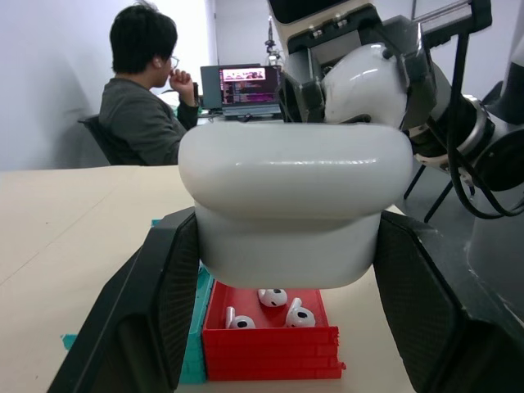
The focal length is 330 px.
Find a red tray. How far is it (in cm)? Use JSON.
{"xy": [270, 348], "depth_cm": 17.9}
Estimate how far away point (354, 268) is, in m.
0.088
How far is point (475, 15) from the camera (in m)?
0.124
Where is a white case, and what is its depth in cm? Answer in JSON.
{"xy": [295, 200], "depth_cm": 7.3}
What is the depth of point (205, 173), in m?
0.073
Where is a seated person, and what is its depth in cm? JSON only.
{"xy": [144, 98], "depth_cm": 96.7}
